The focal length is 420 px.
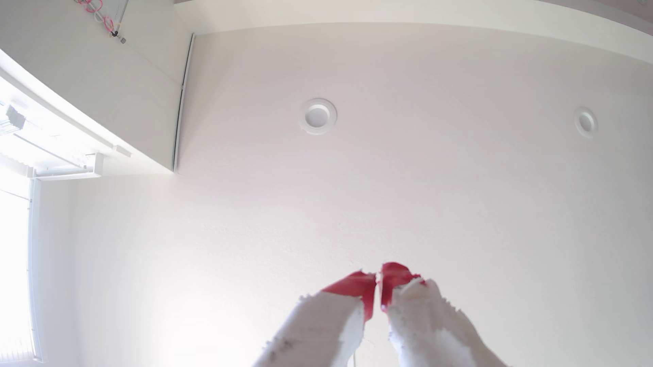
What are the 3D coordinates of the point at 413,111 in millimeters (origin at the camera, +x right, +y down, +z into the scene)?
(136, -155, 791)

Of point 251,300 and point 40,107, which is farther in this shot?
point 251,300

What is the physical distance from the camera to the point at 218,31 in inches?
33.38

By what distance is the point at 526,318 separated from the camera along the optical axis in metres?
0.714

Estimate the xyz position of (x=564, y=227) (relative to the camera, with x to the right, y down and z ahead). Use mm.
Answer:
(446, 72, 734)

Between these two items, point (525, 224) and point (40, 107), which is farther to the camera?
point (525, 224)

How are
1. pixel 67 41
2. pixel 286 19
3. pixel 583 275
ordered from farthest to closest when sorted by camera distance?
1. pixel 286 19
2. pixel 583 275
3. pixel 67 41

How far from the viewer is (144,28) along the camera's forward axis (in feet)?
2.142

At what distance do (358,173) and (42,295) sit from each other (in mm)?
785

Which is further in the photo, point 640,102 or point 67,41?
point 640,102

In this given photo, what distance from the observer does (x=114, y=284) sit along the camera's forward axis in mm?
785

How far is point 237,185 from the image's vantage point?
2.600 feet

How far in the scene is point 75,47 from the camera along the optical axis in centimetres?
46.2

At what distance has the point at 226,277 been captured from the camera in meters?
0.767

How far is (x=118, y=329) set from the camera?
30.31 inches

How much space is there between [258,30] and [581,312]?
92.5 centimetres

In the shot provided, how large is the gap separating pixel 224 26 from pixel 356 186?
1.517 ft

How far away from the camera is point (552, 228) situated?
0.736m

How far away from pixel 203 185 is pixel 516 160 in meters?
0.620

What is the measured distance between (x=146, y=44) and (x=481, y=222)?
2.359 ft

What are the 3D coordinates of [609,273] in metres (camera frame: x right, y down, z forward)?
(0.576, 0.177, 0.711)

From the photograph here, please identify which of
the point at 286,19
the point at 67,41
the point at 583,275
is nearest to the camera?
the point at 67,41

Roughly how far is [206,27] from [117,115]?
0.336m
